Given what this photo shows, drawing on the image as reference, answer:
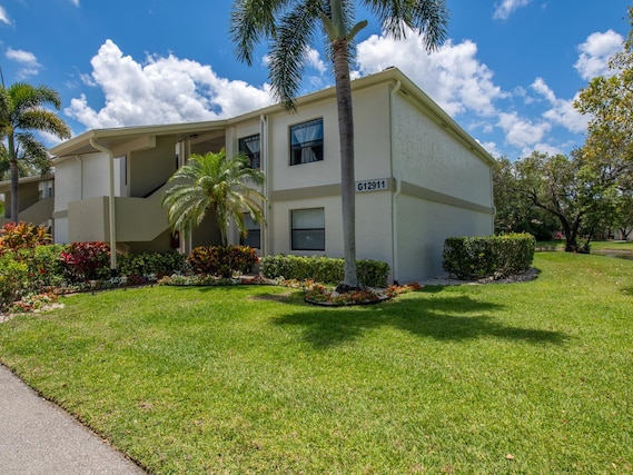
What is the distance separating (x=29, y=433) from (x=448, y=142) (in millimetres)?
16001

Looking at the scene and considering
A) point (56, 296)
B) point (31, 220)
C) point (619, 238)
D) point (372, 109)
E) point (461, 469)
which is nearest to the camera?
point (461, 469)

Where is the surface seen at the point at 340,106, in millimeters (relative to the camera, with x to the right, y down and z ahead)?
(614, -3287, 9188)

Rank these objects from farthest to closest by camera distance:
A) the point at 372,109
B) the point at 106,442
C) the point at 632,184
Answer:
the point at 632,184 → the point at 372,109 → the point at 106,442

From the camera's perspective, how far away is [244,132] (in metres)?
14.6

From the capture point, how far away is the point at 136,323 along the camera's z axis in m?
7.01

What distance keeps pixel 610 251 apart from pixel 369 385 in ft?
135

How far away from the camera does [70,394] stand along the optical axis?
4028mm

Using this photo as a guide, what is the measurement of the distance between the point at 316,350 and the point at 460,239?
8.80 metres

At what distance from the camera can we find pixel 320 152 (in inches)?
492

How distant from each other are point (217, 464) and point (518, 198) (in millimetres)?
37341

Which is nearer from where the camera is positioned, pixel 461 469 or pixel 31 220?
pixel 461 469

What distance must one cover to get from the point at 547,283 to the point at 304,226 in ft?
26.3

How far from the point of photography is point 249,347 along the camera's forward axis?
544cm

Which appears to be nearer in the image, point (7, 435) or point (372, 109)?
point (7, 435)

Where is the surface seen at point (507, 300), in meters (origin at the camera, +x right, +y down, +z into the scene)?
(4.47, 1.48, 8.53)

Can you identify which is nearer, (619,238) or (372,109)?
(372,109)

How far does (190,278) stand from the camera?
466 inches

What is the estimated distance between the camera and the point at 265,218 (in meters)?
13.3

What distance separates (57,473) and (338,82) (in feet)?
29.3

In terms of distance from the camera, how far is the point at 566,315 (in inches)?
276

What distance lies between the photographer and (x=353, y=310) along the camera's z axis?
25.7 ft

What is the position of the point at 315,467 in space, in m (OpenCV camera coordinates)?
(-0.01, 1.69, 2.69)
